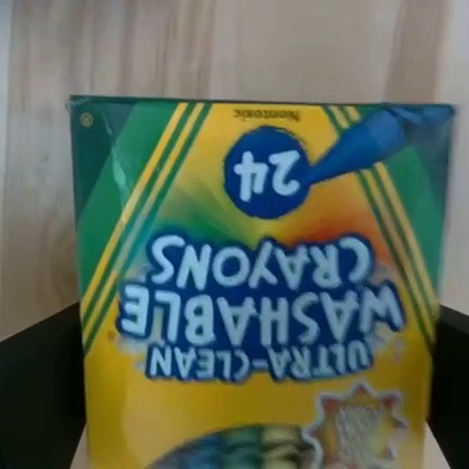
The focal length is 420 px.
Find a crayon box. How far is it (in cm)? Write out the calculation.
Position in the image: (262, 282)
Edge pixels: (81, 282), (438, 282)
Size in the image = 438 - 81 = 357 px
Real size ≈ 6.8 cm
Distance = focal length × real size / size in the image = 420 × 6.8 / 357 = 8.0 cm
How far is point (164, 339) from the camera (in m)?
0.078
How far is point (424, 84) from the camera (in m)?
0.104
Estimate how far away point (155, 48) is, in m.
0.099
